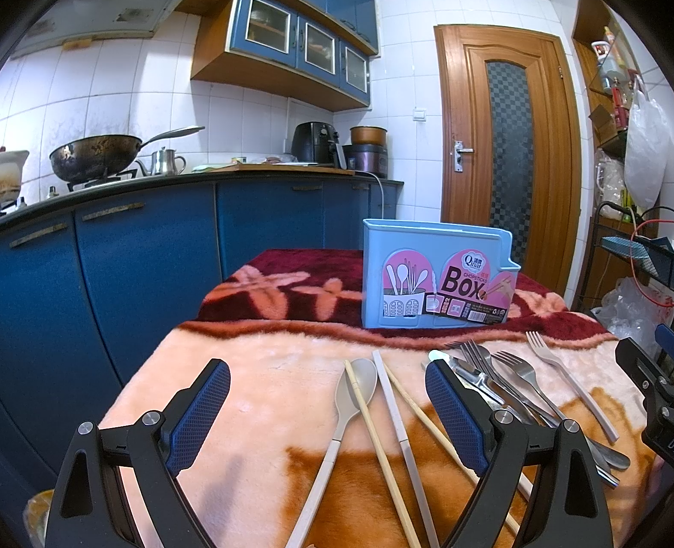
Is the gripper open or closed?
It is open.
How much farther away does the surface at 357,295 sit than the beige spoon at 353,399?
~0.178 m
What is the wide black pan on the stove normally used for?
It is normally used for frying or stir-frying food.
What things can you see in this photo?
There are forks, a spoon, chopsticks, a light blue box, a patterned blanket, blue cabinets, a pan on a stove, a wooden door and shelves with plastic bags.
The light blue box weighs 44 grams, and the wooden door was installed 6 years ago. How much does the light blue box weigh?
The light blue box weighs 44 grams.
